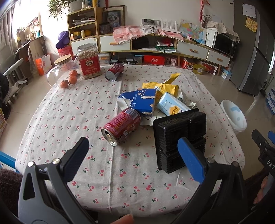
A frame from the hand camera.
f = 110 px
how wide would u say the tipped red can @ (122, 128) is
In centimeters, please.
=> 4.9 cm
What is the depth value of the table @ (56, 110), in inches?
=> 12.1 in
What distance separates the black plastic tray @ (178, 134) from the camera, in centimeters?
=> 16.1 cm
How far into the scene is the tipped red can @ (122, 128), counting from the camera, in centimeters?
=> 21.3 cm
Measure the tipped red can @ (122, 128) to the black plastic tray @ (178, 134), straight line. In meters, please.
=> 0.112 m
